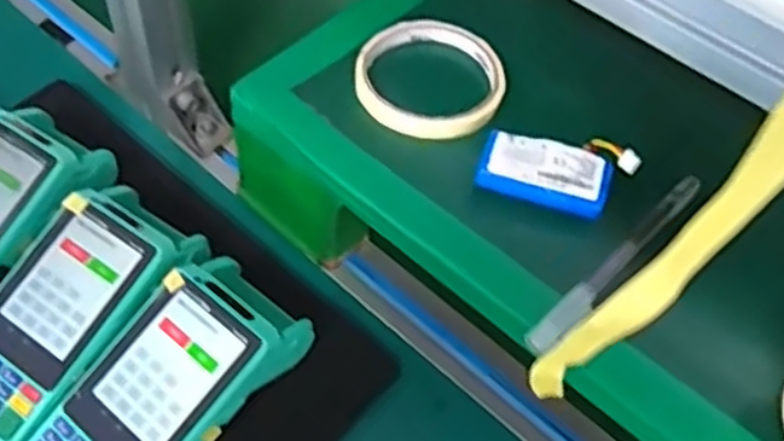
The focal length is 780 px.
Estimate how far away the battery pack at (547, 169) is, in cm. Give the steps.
Edges: (484, 147), (637, 170)
Physical size parallel to the image plane ≈ 8.4 cm
Apparent size = √((637 − 484)² + (170 − 147)²) = 155 px
Depth = focal length × physical size ÷ apparent size = 780 × 8.4 ÷ 155 = 42.3 cm
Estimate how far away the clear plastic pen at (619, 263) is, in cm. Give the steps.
Edges: (529, 350), (701, 181)
Physical size parallel to the image plane ≈ 12.4 cm
Apparent size = √((701 − 529)² + (350 − 181)²) = 241 px
Depth = focal length × physical size ÷ apparent size = 780 × 12.4 ÷ 241 = 40.1 cm
